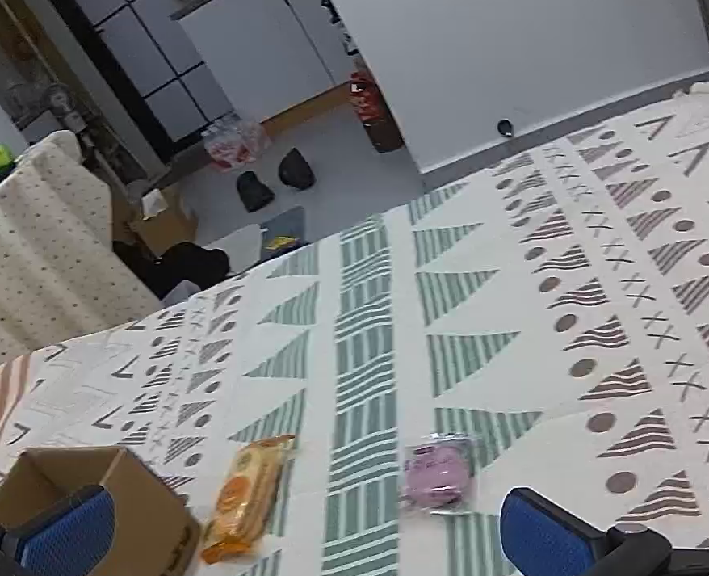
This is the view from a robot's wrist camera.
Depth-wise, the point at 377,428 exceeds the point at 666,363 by 3.3 in.
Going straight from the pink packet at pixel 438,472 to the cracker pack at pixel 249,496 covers 5.5 in.
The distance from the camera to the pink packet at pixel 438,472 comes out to 13.6 in.
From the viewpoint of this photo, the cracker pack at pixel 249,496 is 15.7 in away.
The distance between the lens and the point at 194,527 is 16.2 in.
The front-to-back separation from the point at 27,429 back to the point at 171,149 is 107.6 in.
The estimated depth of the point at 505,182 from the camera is 23.8 in.
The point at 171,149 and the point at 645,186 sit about 131.7 in from each other.
